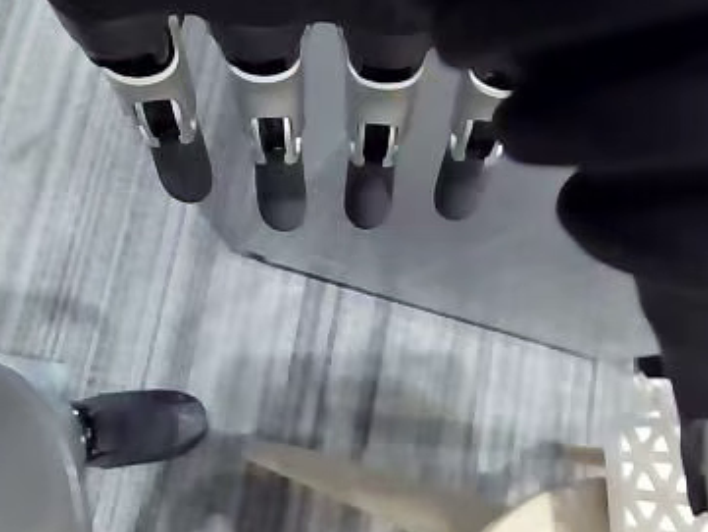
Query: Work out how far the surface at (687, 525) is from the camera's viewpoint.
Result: 187 millimeters
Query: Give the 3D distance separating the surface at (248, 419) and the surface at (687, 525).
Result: 419 millimeters
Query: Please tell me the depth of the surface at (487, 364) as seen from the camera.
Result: 641 millimeters
